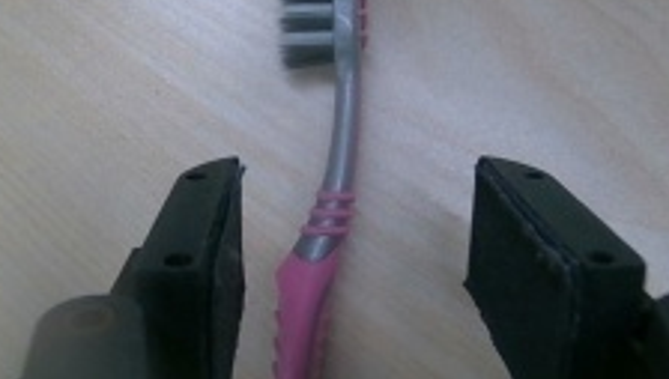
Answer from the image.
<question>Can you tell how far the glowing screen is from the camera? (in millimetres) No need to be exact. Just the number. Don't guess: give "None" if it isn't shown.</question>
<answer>None</answer>
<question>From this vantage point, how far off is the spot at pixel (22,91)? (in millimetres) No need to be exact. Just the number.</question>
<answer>147</answer>
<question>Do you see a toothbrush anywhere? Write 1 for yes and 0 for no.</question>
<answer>1</answer>
